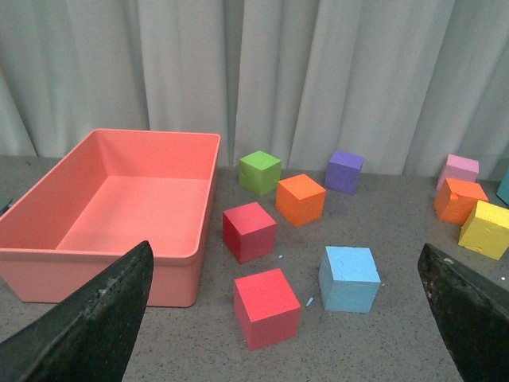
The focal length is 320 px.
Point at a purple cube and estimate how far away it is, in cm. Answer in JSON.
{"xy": [345, 165], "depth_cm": 63.7}
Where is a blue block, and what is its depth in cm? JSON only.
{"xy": [348, 278], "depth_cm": 38.7}
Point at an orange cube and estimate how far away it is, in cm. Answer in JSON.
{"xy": [299, 196], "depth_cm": 53.6}
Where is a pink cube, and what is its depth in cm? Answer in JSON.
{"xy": [248, 226], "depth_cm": 46.2}
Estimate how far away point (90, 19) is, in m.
0.571
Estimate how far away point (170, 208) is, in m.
0.587
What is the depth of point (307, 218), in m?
0.567
